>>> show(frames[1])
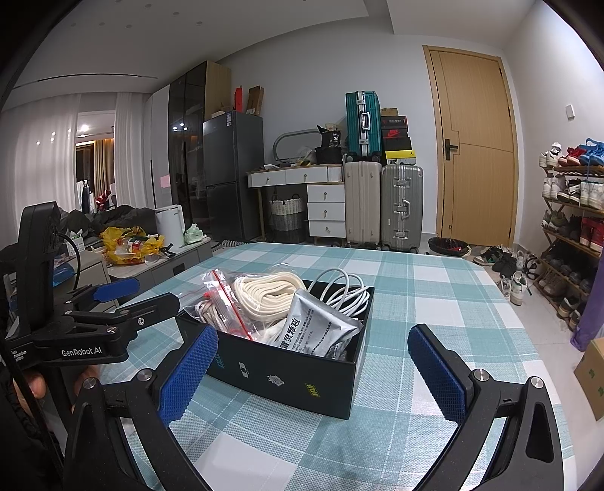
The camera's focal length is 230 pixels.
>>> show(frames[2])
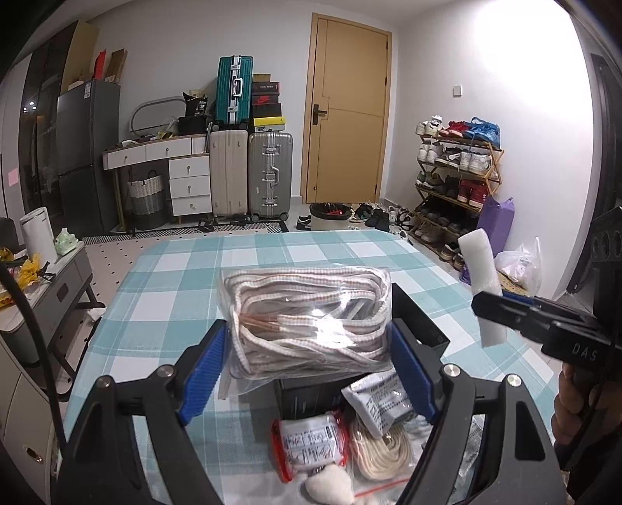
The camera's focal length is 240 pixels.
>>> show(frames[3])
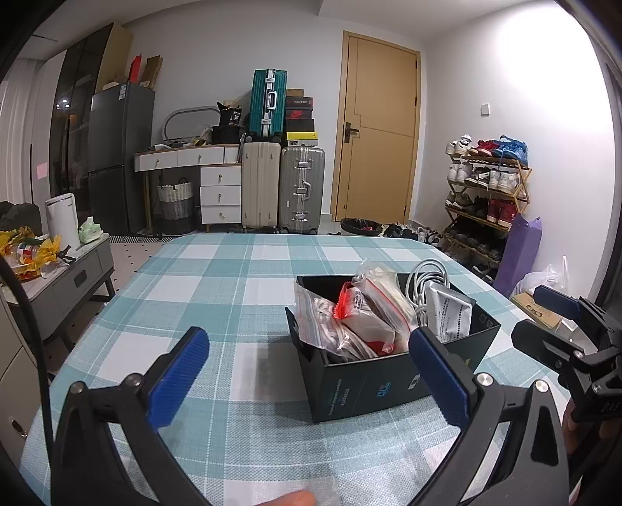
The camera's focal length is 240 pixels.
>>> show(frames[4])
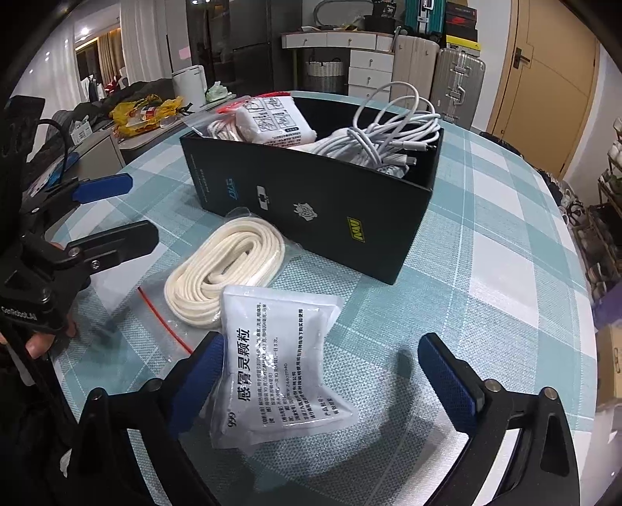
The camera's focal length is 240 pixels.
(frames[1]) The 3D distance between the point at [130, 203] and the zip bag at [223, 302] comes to 372.2 cm.
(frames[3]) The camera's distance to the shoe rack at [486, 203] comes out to 132.1 cm.
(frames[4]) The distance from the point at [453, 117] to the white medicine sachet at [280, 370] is 190.6 cm.
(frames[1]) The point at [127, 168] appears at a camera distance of 241.5 cm.
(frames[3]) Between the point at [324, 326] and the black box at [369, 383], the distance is 5.5 cm.
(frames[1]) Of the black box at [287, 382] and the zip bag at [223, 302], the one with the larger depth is the zip bag.
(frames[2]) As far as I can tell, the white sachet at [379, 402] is 17.5 cm from the camera.
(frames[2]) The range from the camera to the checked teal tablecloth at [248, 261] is 48.4 cm.
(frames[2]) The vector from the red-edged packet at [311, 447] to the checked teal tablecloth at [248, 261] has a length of 38.5 cm.
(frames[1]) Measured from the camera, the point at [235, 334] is 19.9 cm away.
